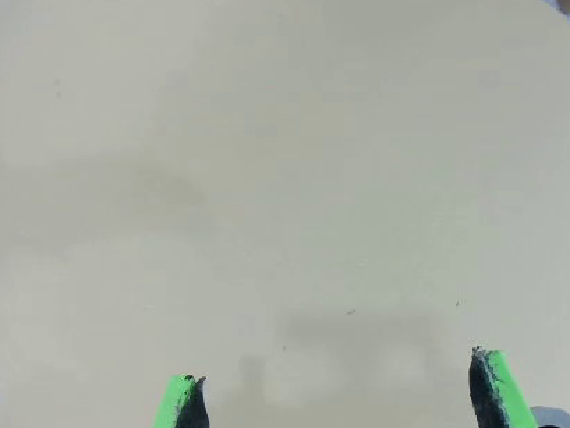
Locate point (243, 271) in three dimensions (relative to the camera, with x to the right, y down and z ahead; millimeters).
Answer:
(-22, 29, 259)

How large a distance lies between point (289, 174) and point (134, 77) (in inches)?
4.20

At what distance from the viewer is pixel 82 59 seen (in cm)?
27.6

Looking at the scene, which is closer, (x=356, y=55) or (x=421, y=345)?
(x=421, y=345)

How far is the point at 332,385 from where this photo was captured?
25.0 centimetres

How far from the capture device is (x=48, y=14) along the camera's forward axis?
0.923 ft

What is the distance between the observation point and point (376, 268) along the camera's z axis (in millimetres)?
263

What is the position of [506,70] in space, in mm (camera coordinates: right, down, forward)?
(139, -94, 292)

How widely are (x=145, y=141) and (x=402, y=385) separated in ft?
0.626

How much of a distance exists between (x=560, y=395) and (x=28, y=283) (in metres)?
0.312

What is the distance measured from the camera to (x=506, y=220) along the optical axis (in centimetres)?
27.3

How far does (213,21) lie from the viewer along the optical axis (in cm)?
28.6

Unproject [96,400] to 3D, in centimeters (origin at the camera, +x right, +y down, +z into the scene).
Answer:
(-10.1, 9.6, 24.1)

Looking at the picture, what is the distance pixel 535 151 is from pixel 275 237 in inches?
6.62

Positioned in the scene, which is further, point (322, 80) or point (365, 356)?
point (322, 80)

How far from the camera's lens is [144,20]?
0.930 ft

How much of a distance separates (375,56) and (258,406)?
0.208 m

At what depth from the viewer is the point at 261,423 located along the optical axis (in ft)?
0.803

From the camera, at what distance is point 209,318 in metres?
0.254

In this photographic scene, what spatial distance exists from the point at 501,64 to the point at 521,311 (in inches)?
6.14
